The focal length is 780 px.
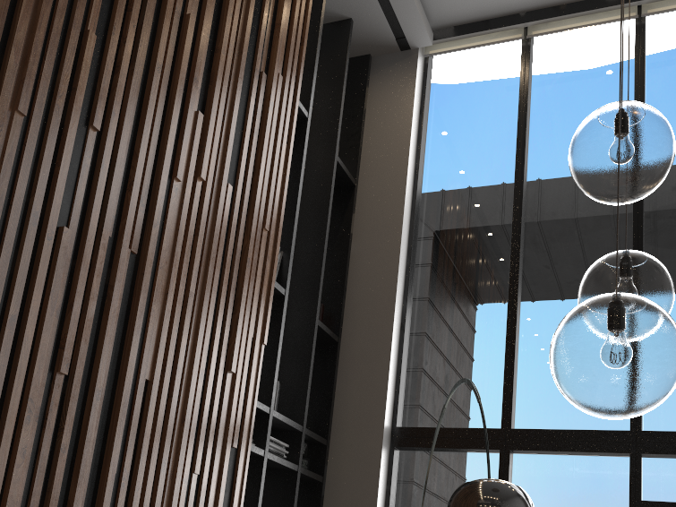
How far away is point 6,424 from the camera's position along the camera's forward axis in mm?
2724

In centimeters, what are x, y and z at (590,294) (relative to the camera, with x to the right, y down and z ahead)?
(65, 11, 206)

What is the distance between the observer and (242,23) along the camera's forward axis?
4.69 meters

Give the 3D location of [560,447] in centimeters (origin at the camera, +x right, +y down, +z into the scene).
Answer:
(153, 132, 528)

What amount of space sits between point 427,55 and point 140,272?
168 inches

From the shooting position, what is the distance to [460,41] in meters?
7.03

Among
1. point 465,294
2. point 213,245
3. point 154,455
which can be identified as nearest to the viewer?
point 154,455

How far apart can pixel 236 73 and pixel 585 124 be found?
9.69 feet

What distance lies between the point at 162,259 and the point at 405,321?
2.80 m

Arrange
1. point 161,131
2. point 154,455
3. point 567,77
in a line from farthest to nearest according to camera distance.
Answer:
point 567,77 → point 161,131 → point 154,455

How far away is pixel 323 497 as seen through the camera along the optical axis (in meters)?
5.58

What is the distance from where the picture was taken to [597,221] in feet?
19.7

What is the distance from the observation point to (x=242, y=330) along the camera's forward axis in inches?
172

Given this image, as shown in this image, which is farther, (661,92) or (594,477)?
(661,92)

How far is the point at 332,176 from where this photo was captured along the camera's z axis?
6.18 meters

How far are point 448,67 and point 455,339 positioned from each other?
2483mm

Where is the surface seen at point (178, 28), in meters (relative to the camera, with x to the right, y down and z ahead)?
(-0.79, -1.09, 4.10)

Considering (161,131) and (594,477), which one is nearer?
(161,131)

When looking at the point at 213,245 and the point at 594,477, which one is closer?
the point at 213,245

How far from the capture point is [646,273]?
2.01 metres

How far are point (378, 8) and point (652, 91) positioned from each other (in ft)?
7.23

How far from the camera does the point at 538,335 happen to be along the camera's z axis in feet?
19.0

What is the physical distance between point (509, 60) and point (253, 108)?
2990 mm
